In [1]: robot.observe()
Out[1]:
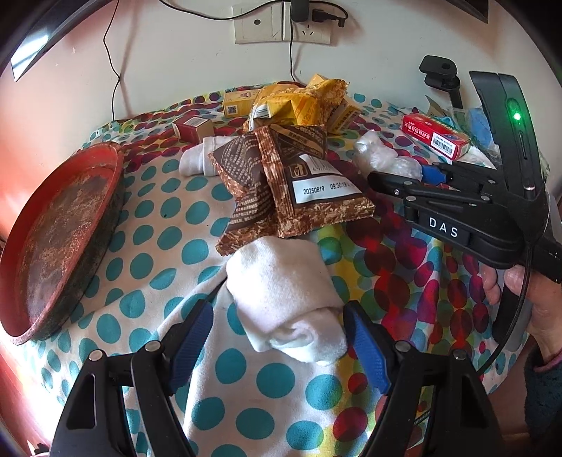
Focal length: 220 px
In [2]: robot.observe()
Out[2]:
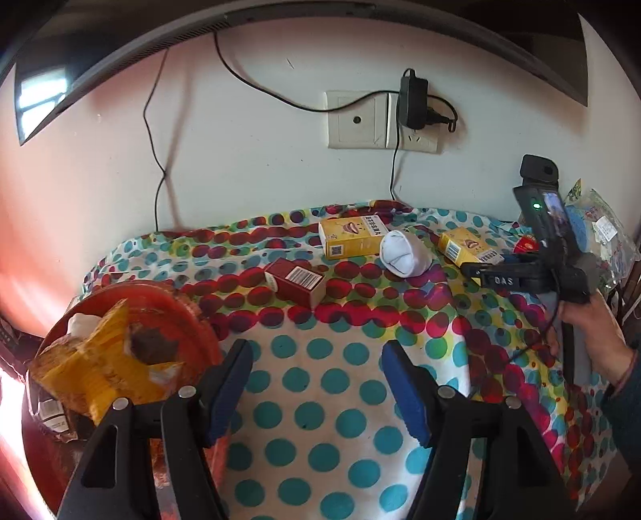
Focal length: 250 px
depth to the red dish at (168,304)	240 mm
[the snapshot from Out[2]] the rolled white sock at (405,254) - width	63 mm
